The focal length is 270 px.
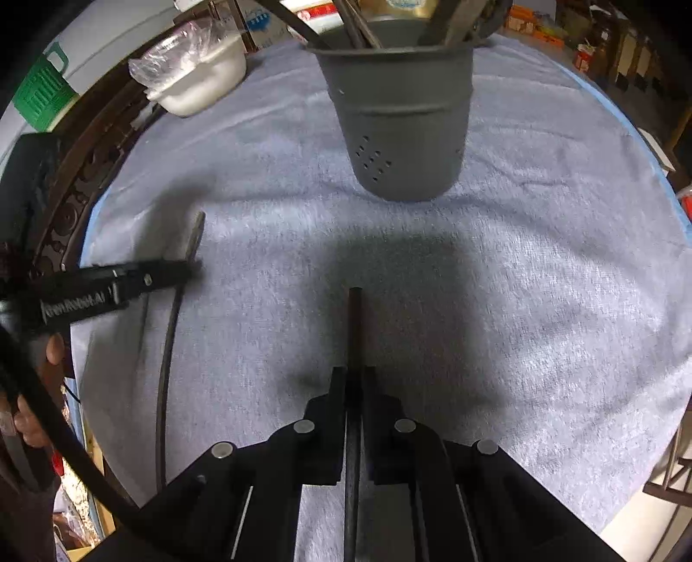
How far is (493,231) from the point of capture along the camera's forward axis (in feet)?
0.442

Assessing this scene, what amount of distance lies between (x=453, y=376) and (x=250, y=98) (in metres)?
0.381

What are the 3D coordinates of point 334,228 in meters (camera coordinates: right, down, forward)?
(-0.010, -0.046, 0.158)

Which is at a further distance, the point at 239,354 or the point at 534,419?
the point at 239,354

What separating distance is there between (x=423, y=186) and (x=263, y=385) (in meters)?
0.145

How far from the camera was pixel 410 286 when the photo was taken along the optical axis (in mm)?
138

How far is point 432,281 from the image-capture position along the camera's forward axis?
0.447ft

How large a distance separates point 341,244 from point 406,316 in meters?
0.057

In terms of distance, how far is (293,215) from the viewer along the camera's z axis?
0.168 meters

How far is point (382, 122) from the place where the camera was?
9.7 centimetres

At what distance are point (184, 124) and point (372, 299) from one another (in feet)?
1.379

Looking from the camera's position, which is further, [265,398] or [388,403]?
[265,398]

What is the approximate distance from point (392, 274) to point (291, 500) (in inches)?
4.63

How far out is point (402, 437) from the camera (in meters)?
0.072

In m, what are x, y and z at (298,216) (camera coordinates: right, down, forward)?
(-0.034, -0.058, 0.166)

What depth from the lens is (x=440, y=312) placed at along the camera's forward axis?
13.1 centimetres

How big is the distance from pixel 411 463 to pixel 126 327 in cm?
25.5

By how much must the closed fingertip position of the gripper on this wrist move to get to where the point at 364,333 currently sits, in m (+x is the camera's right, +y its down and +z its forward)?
(0.006, -0.022, 0.007)

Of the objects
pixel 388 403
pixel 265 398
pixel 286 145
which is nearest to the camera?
pixel 388 403

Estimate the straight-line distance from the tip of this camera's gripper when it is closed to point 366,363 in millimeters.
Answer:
10

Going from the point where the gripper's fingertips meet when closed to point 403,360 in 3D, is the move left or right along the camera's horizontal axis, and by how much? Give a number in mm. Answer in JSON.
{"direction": "right", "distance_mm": 25}

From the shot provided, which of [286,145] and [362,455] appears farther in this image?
[286,145]

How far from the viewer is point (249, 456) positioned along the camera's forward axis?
0.216 feet

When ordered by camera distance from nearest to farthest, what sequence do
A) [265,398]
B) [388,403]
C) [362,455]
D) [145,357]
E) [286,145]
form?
[388,403], [362,455], [265,398], [145,357], [286,145]

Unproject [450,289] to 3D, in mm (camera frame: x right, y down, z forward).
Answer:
(52, -8, 133)

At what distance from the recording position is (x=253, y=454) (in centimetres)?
6.7

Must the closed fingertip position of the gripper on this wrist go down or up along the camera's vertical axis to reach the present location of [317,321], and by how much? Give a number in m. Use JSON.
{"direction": "up", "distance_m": 0.027}
